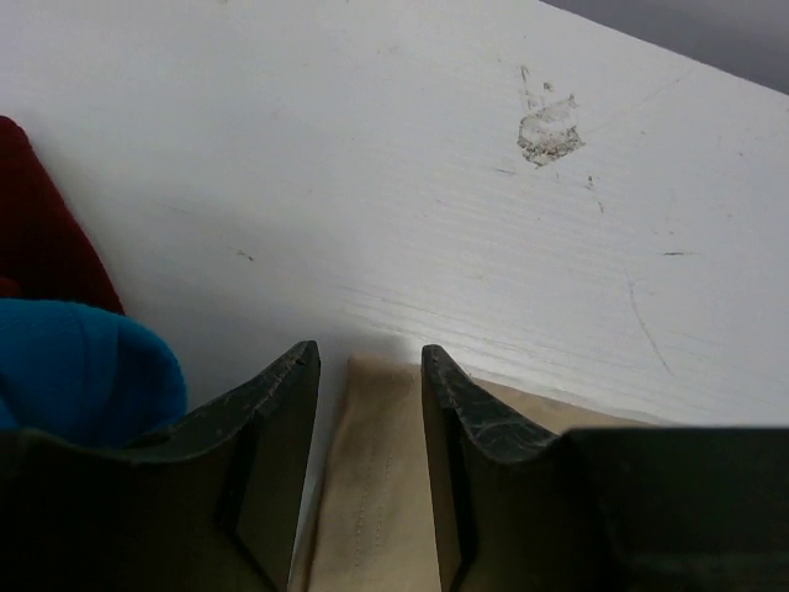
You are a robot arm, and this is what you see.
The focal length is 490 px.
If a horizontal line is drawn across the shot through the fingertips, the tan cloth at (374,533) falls below it.
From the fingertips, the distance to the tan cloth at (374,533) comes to 6.5cm.
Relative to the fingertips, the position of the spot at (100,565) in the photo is lower.
